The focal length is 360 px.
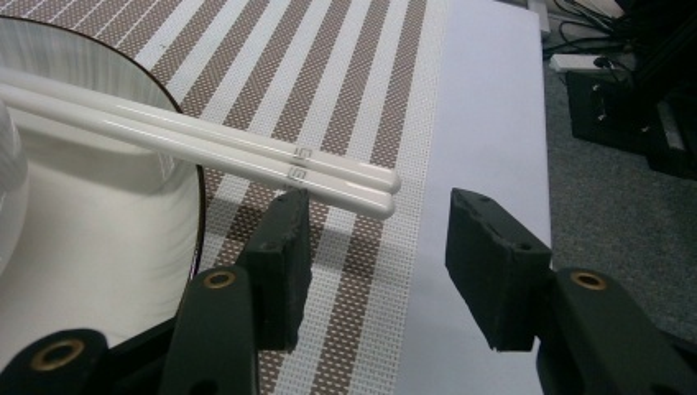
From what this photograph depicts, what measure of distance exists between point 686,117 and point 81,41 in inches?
62.82

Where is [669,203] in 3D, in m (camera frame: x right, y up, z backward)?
(0.905, -0.018, -0.996)

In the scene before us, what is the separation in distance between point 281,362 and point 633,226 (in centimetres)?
114.1

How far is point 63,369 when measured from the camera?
4.8 centimetres

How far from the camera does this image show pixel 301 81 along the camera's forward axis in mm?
179

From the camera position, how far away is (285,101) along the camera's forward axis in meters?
0.171

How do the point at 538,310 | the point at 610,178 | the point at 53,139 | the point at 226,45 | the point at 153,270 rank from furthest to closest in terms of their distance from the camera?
the point at 610,178
the point at 226,45
the point at 53,139
the point at 153,270
the point at 538,310

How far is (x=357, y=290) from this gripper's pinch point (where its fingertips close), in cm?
3.3

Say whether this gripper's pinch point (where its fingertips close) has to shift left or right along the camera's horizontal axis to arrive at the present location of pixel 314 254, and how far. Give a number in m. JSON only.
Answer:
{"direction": "left", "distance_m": 0.021}

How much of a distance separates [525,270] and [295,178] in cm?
5.6

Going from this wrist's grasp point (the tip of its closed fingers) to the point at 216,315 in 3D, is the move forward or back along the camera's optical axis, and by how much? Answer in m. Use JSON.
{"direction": "back", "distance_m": 0.055}

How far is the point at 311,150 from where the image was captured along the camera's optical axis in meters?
0.106

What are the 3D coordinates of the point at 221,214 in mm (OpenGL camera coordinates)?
(-49, -7, -138)

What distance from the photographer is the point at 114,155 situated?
0.135m

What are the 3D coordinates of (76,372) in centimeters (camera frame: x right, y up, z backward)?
(-3.6, -2.4, -4.7)

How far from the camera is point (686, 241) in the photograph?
0.939 m

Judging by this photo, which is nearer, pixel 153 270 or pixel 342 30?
pixel 153 270

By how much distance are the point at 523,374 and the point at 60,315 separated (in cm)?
15.1

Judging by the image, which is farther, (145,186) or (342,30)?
(342,30)

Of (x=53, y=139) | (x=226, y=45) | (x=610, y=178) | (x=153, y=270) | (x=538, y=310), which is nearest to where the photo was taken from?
(x=538, y=310)

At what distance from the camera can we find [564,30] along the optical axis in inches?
53.76

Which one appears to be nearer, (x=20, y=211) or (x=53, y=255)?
(x=20, y=211)

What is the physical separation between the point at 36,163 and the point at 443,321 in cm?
16.0

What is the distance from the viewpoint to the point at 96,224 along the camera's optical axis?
0.401ft

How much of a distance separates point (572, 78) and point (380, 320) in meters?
1.371

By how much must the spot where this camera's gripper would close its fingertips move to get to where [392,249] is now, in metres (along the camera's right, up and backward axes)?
(0.008, -0.014, -0.027)

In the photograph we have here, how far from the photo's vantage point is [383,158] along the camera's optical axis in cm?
16.0
